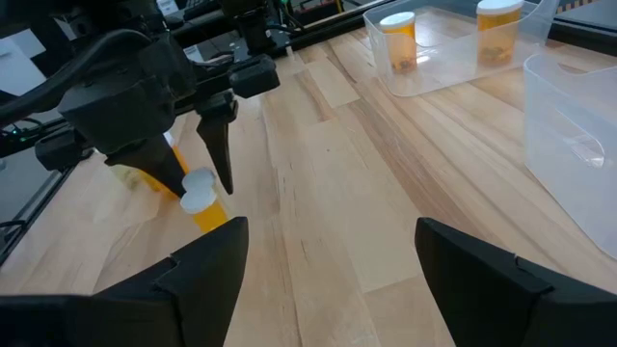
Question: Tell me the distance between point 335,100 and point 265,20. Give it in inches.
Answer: Best guess: 12.6 in.

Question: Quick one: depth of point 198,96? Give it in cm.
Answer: Its depth is about 23.7 cm.

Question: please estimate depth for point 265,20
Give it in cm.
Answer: Maybe 63.9 cm.

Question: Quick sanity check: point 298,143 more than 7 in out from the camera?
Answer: yes

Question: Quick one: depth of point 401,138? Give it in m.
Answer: I'd say 0.326 m.

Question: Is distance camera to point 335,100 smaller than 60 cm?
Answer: yes

